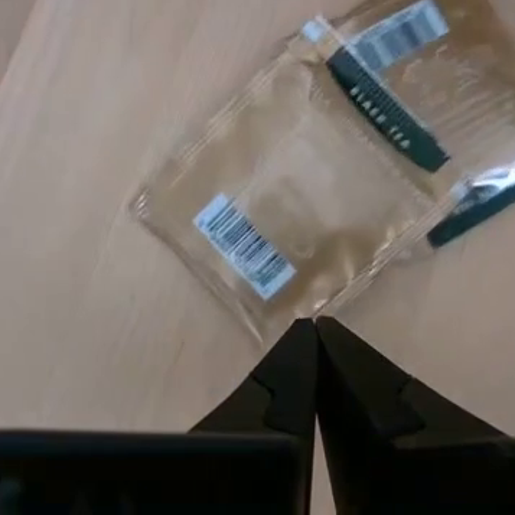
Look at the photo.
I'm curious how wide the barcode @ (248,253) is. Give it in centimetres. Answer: Looks like 1 cm.
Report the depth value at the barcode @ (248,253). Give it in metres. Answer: 0.14 m from the camera.
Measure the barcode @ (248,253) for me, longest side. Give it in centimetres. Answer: Estimated 3 cm.
